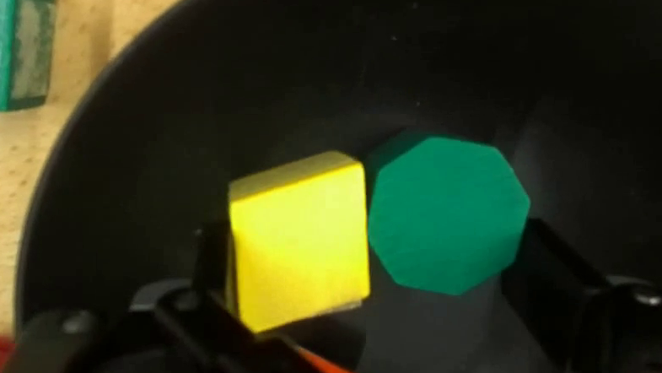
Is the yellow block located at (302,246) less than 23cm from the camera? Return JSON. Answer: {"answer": true}
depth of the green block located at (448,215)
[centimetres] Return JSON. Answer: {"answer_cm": 15.6}
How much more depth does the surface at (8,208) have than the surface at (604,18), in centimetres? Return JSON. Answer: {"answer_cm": 4.5}
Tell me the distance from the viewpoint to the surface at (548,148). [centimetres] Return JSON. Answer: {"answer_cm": 18.0}
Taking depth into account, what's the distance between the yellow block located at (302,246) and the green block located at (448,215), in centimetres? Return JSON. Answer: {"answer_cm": 3.7}
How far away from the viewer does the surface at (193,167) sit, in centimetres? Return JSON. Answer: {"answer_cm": 16.5}
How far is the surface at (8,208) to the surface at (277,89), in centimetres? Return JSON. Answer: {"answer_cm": 9.4}
